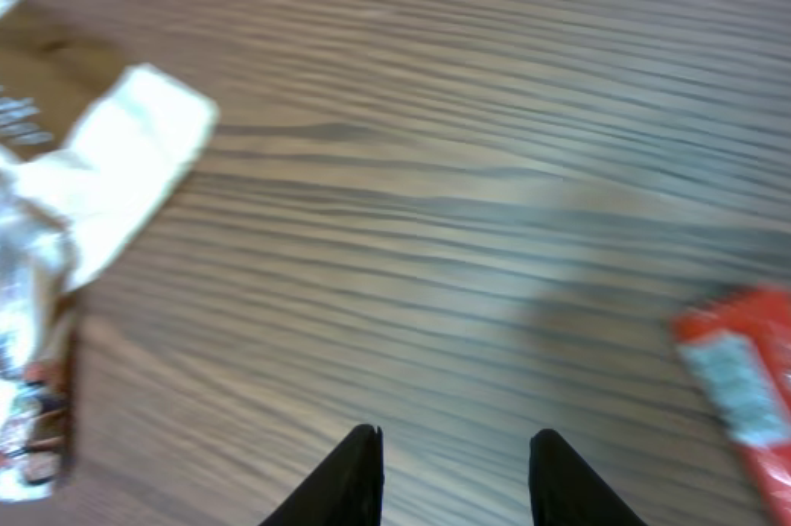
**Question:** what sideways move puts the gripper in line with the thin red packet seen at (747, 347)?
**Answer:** 3.4 inches right

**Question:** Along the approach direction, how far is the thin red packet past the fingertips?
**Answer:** 2.1 inches

